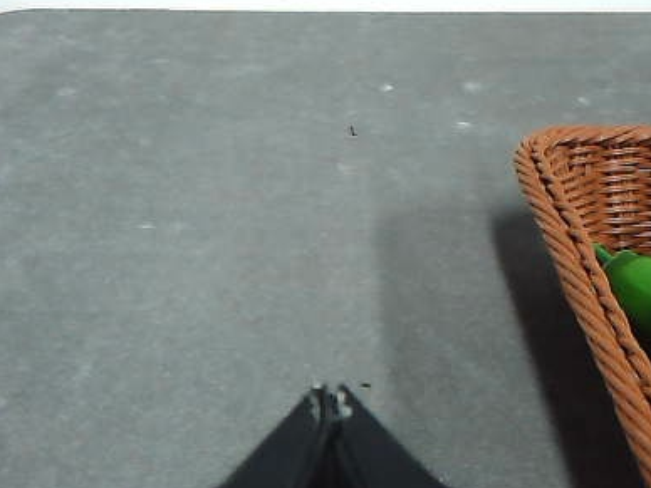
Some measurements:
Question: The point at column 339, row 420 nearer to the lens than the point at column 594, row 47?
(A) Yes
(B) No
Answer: A

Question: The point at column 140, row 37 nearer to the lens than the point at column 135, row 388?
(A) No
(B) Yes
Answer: A

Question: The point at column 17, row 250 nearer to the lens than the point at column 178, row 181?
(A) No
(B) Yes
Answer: B

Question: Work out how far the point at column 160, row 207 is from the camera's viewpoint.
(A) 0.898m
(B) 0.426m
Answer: B

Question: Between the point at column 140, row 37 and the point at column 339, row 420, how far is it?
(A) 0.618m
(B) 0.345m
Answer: A

